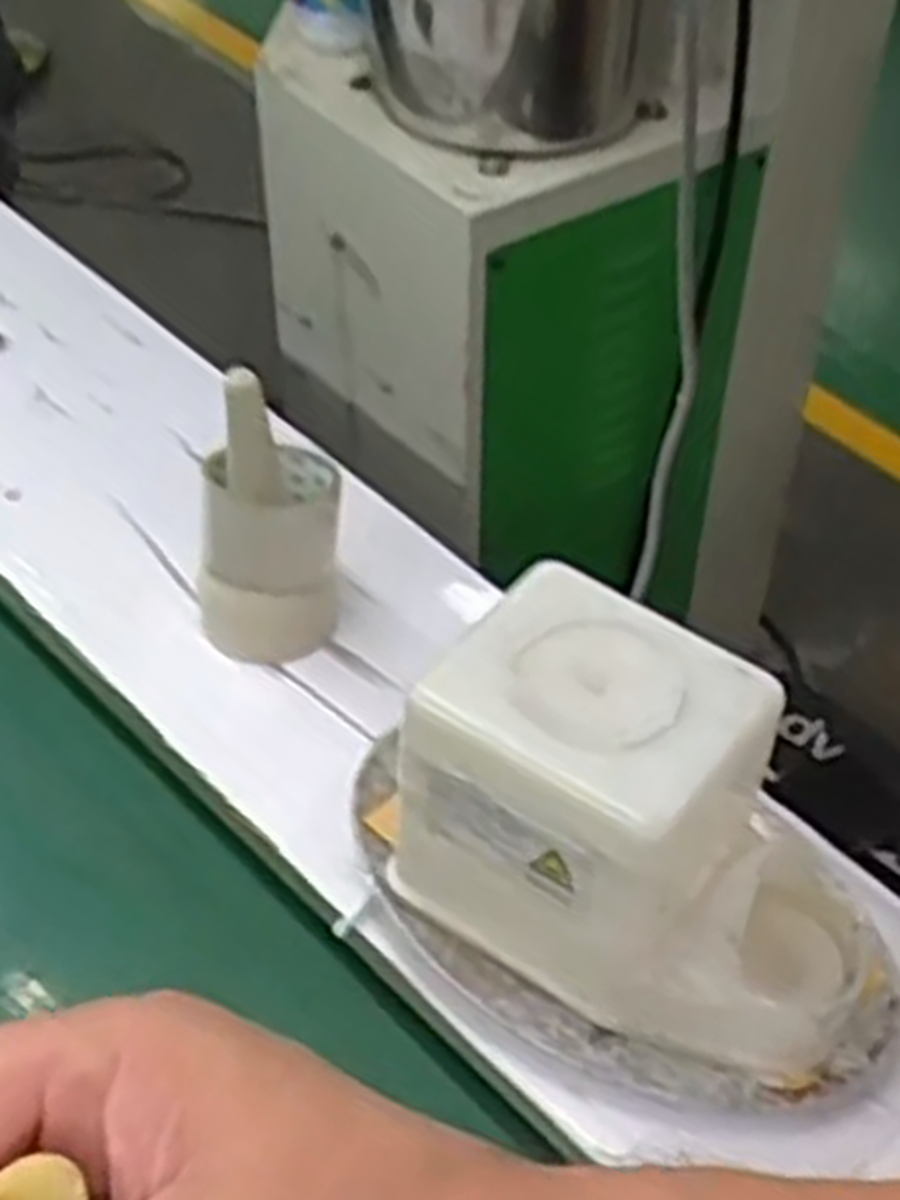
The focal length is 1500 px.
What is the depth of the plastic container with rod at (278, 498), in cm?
91.8
